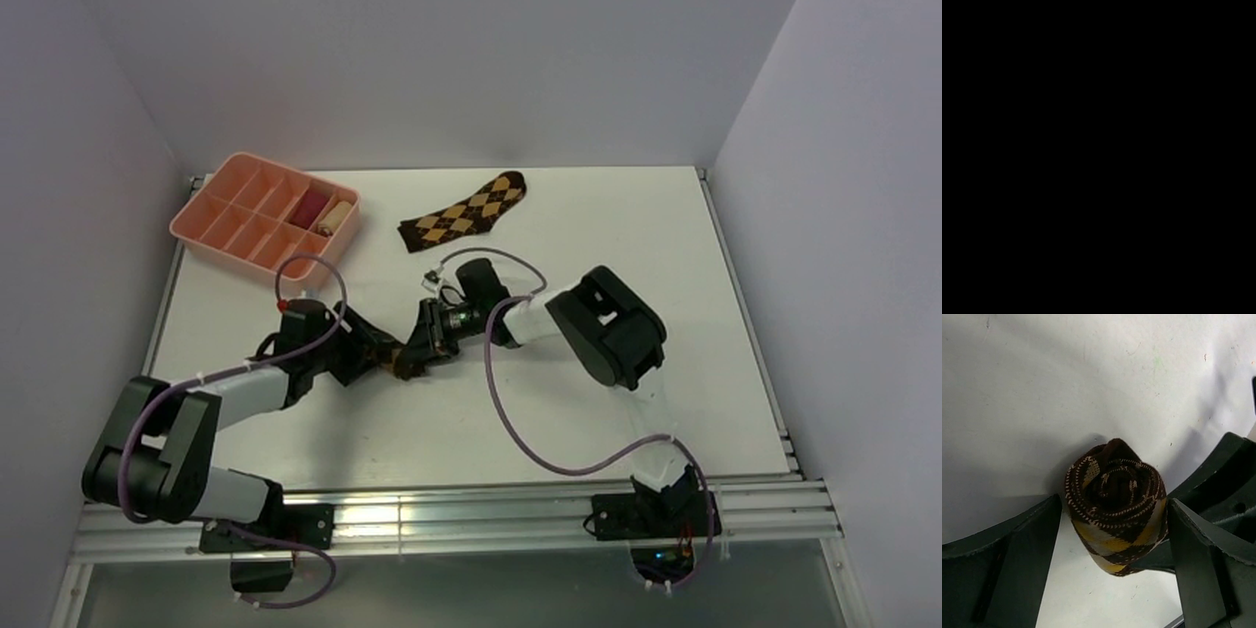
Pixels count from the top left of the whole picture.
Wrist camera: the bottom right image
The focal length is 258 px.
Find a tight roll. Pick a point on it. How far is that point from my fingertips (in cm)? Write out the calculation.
Where the fingertips would meet: at (1112, 502), depth ~ 14.9 cm
Tight roll: at (1118, 503), depth ~ 13.3 cm
Forward = object depth - fingertip depth = 13.3 - 14.9 = -1.6 cm
Right of the fingertips ~ 0.4 cm
Down from the fingertips ~ -0.1 cm
Distance = sqrt(forward**2 + right**2 + down**2) = sqrt((-1.6)**2 + 0.4**2 + (-0.1)**2) = 1.7 cm
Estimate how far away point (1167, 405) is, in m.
0.20
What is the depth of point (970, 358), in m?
0.10
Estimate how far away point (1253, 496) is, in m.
0.16
